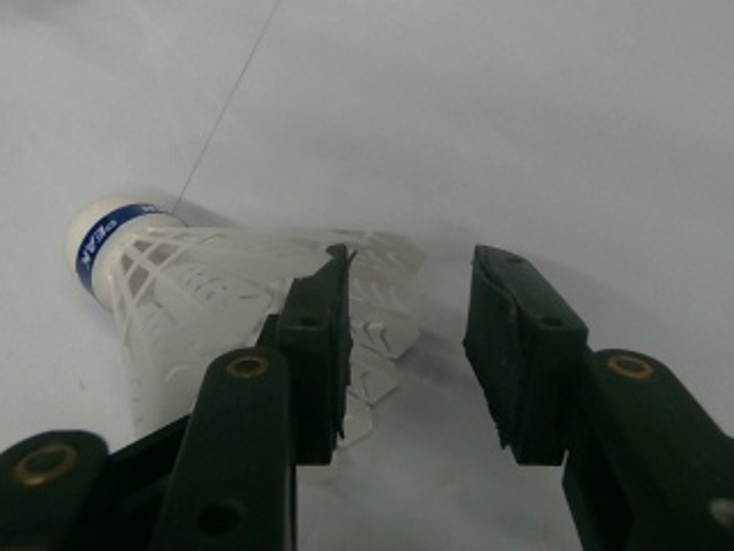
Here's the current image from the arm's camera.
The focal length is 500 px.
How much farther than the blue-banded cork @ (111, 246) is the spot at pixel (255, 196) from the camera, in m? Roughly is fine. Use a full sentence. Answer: Subtracting the depth of the blue-banded cork @ (111, 246) from that of the spot at pixel (255, 196) gives 0.04 m.
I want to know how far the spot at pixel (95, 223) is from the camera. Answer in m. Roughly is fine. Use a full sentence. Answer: The distance from the camera to the spot at pixel (95, 223) comes out to 0.10 m.
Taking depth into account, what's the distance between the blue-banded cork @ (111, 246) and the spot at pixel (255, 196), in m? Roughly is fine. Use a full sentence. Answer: The blue-banded cork @ (111, 246) and the spot at pixel (255, 196) are 0.05 m apart.
